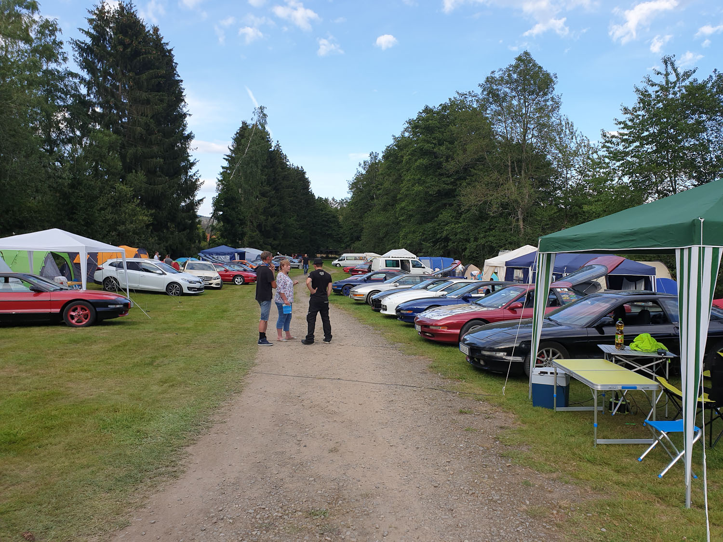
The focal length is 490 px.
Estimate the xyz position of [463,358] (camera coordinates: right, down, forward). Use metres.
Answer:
(1.96, 1.67, 9.43)

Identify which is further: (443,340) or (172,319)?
(172,319)

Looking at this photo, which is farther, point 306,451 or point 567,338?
point 567,338

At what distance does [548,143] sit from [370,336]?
29.5 meters

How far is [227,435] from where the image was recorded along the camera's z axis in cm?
517

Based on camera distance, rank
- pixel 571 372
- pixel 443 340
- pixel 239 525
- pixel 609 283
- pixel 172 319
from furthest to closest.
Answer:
1. pixel 609 283
2. pixel 172 319
3. pixel 443 340
4. pixel 571 372
5. pixel 239 525

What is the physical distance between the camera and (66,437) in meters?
4.89

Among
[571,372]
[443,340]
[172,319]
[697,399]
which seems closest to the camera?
[697,399]

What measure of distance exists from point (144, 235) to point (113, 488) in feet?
115

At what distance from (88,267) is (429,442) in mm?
22351

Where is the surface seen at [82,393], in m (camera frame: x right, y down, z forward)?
(-3.66, 1.61, 6.46)

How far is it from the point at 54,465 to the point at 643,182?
29945 mm

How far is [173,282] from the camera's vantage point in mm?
22391

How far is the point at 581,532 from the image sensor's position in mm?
3320

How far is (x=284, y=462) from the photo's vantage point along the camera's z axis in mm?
4465

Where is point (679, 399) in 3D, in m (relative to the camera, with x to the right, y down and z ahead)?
(3.30, 1.33, 5.12)

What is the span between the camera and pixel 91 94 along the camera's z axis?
3641 cm

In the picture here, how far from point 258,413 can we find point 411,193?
4455cm

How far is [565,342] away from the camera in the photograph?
7.61 metres

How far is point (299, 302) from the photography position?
2211cm

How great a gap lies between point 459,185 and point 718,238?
4219 centimetres

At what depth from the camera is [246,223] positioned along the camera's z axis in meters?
61.8
